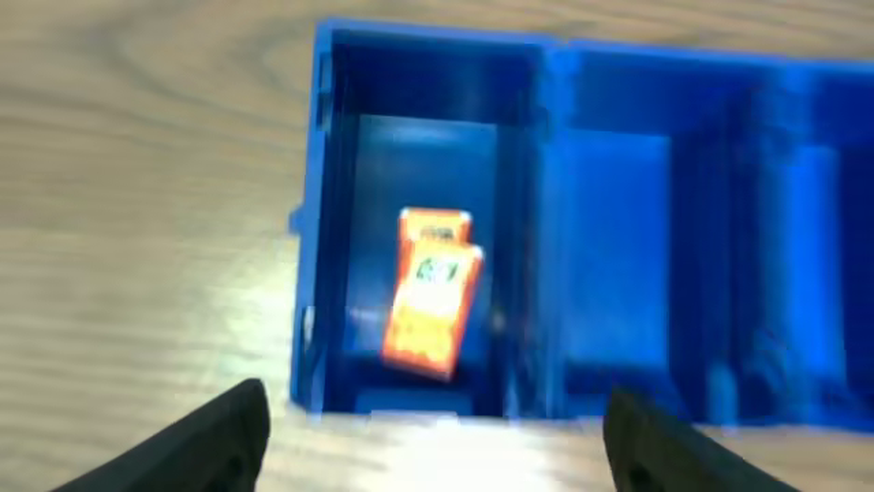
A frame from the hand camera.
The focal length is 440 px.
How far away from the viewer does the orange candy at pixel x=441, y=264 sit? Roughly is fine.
21 cm
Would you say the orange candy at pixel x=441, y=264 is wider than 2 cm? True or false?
True
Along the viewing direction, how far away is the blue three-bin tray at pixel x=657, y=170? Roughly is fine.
27 cm
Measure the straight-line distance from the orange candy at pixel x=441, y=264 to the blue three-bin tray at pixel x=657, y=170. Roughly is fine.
16 cm
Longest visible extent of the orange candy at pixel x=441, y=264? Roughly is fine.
6 cm
